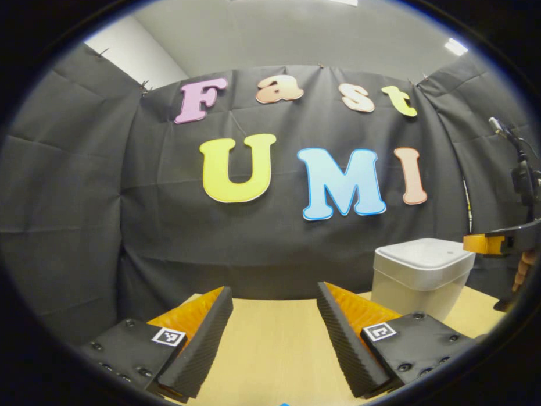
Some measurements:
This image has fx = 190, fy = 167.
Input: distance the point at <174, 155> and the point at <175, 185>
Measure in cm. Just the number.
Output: 18.8
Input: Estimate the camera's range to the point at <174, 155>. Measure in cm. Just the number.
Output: 82.2
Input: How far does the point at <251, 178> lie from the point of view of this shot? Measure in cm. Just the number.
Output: 79.5
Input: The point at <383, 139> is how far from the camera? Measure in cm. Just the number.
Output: 81.6
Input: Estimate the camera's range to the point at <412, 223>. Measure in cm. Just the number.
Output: 72.8
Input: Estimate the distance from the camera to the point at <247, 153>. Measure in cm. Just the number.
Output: 82.6
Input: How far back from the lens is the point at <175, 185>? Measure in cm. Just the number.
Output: 78.6
